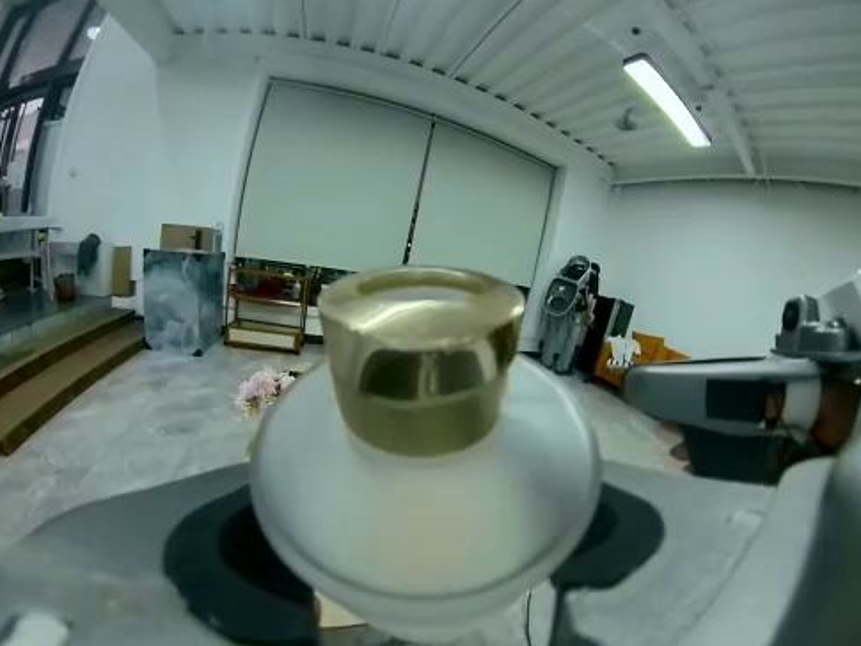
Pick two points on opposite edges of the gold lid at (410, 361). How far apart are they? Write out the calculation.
Actual span ~ 4.5 cm
Endpoints: (329, 361), (512, 361)
Span in pixels = 512 - 329 = 183 px
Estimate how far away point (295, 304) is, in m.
2.12
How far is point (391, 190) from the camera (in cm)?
239.2
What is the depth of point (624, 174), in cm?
261.8
